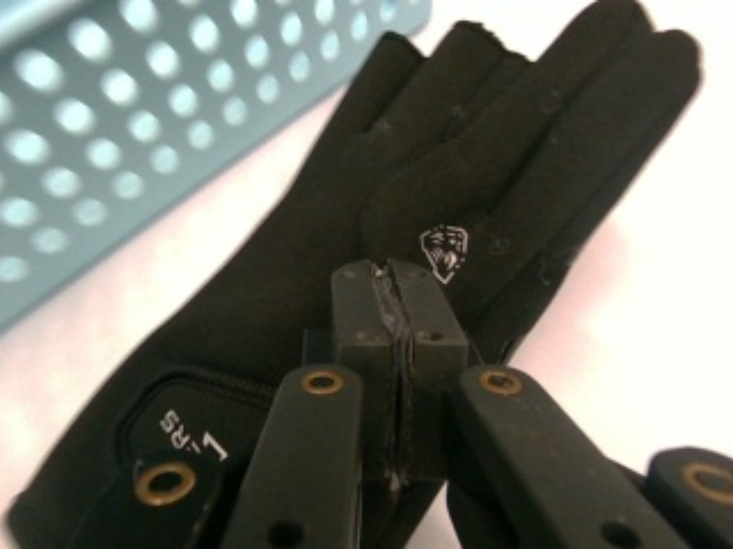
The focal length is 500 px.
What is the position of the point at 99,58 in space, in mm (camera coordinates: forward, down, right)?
(128, -58, -71)

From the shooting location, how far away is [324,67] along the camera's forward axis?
188mm

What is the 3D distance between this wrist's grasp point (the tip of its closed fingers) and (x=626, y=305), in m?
0.083

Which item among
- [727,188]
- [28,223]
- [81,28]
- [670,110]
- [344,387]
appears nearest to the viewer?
[344,387]

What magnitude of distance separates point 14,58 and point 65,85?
0.013 metres

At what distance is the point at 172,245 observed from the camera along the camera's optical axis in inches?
6.91

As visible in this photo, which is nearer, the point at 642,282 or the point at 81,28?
the point at 81,28

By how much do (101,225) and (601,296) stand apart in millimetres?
161

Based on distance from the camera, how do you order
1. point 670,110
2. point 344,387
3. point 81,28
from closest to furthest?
point 344,387, point 670,110, point 81,28

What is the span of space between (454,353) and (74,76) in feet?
0.398

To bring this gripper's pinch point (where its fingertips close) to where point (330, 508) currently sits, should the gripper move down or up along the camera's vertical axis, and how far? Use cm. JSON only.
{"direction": "down", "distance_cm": 1.7}

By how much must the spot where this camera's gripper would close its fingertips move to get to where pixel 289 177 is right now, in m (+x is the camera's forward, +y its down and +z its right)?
(0.073, -0.043, -0.031)

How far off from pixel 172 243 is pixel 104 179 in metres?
0.033

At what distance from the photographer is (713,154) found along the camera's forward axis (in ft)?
0.571

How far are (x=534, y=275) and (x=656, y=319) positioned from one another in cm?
6.0

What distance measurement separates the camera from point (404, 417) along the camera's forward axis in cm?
7.9

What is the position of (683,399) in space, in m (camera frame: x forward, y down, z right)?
(0.136, 0.033, 0.084)

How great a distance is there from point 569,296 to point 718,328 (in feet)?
0.130

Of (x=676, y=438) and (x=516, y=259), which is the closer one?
(x=516, y=259)

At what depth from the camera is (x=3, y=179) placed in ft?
0.427

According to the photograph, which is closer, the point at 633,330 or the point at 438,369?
the point at 438,369

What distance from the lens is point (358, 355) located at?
0.077 metres

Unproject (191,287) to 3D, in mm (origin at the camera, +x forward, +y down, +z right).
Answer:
(166, 4, -60)

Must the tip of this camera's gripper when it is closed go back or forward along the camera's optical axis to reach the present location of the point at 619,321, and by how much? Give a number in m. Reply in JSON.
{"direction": "forward", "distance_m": 0.036}

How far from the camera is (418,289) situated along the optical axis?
0.094m

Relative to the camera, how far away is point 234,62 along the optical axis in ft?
0.518

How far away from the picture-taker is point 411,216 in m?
0.126
